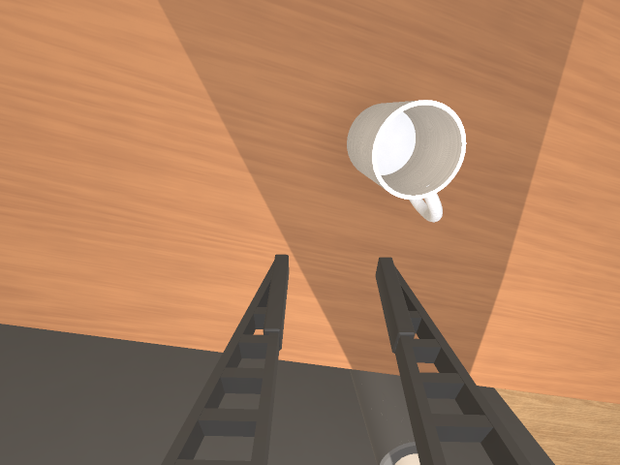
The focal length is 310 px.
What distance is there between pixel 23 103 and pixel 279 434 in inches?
22.95

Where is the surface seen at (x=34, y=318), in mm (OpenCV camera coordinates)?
(-273, 85, 308)

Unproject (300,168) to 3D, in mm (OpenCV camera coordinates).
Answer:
(-8, -58, 282)

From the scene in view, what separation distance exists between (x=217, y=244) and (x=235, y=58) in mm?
162

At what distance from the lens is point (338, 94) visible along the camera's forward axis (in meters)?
0.26

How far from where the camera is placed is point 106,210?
0.28 metres

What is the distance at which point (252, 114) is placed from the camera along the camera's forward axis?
0.858 ft

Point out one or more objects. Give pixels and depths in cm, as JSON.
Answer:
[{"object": "mug", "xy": [409, 150], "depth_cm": 28.2}]

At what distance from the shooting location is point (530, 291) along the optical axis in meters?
0.36

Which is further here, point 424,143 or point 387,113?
point 424,143

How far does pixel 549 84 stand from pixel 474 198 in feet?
0.38

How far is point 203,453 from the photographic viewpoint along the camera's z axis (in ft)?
1.62

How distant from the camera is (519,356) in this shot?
39.8cm

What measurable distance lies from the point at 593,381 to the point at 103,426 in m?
0.73

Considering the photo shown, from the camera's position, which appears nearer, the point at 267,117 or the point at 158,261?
the point at 267,117

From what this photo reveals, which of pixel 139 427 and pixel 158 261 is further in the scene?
pixel 139 427

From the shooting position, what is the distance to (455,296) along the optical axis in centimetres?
35.3

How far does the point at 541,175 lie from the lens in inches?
12.19
